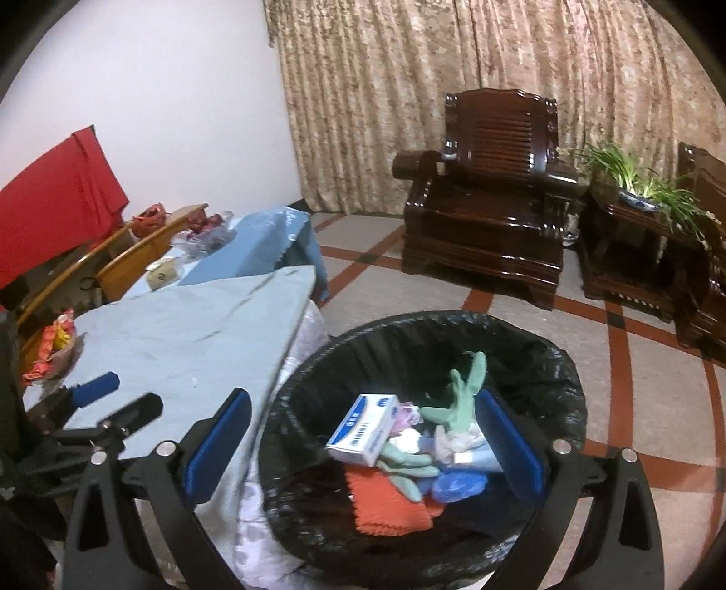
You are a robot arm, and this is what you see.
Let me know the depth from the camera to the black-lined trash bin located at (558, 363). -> Roughly 24.4 centimetres from the viewpoint.
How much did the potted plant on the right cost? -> I can't tell the plant's price from this photo.
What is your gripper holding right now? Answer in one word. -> Nothing
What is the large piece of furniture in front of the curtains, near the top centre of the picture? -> A dark wooden armchair
